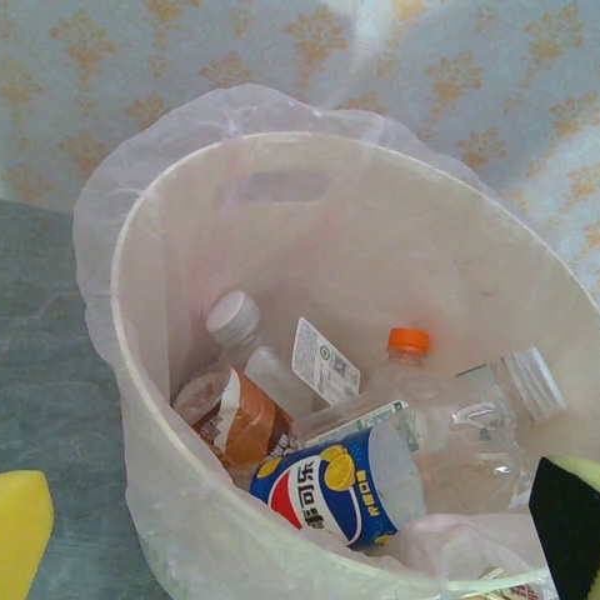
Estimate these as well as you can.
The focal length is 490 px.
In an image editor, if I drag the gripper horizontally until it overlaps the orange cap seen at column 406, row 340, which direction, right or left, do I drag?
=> right
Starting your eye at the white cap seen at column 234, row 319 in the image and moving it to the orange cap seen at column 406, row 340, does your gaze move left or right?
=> right
